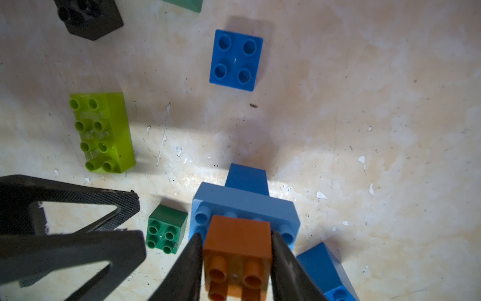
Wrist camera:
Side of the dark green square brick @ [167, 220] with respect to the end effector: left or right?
left
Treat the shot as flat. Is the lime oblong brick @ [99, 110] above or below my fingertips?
above
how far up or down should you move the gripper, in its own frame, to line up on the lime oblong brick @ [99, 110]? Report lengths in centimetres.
up: 5.2
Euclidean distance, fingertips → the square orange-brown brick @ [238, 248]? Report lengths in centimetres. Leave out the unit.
1.9
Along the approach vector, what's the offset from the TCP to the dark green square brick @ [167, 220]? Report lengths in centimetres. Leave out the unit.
5.0
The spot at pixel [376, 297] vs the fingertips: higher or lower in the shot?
lower
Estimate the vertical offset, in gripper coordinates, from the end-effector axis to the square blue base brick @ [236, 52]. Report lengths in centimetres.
up: 8.9
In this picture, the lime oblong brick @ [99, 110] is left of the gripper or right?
left
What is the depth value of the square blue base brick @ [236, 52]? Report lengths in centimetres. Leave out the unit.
11.2
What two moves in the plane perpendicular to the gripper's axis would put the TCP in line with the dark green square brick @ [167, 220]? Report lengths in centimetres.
left: 6.4 and down: 4.2
